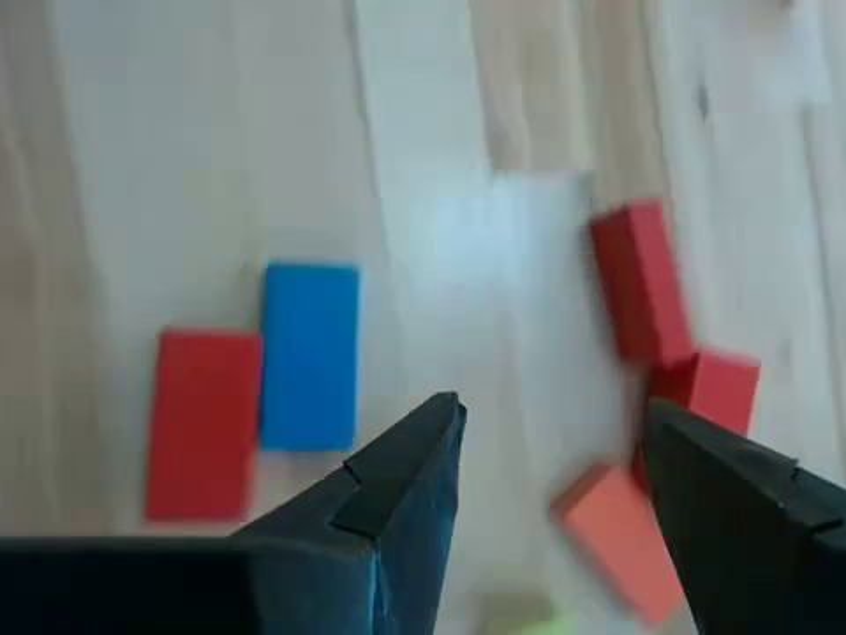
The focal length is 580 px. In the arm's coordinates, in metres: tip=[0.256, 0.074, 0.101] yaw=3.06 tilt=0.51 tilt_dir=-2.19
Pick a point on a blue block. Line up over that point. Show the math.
Blue block: at (311, 311)
Spot straight below the gripper: (449, 391)
Gap right in the picture ≈ -0.048 m
Gap up in the picture ≈ 0.027 m
Picture right, in the arm's axes = (cos(yaw), sin(yaw)) = (cos(3.06), sin(3.06)) = (-0.997, 0.082)
Picture up, in the arm's axes = (-sin(yaw), cos(yaw)) = (-0.082, -0.997)
Move = gap right · picture right + gap up · picture up = -0.048 · (-0.997, 0.082) + 0.027 · (-0.082, -0.997) = (0.046, -0.031) m
Goal = tip + move = (0.256, 0.074) + (0.046, -0.031) = (0.302, 0.043) m
Distance to move = √(0.046² + (-0.031)²) = 0.055 m
Lined up before the move (within 0.02 m)? 0.055 ≥ 0.02, so no
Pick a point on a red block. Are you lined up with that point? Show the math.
Red block: at (208, 360)
Spot straight below the gripper: (449, 391)
Gap right in the picture ≈ -0.079 m
Gap up in the picture ≈ 0.011 m
Picture right, in the arm's axes = (cos(yaw), sin(yaw)) = (cos(3.06), sin(3.06)) = (-0.997, 0.082)
Picture up, in the arm's axes = (-sin(yaw), cos(yaw)) = (-0.082, -0.997)
Move = gap right · picture right + gap up · picture up = -0.079 · (-0.997, 0.082) + 0.011 · (-0.082, -0.997) = (0.078, -0.017) m
Goal = tip + move = (0.256, 0.074) + (0.078, -0.017) = (0.334, 0.057) m
Distance to move = √(0.078² + (-0.017)²) = 0.080 m
Lined up (within 0.02 m)? 0.080 ≥ 0.02, so no
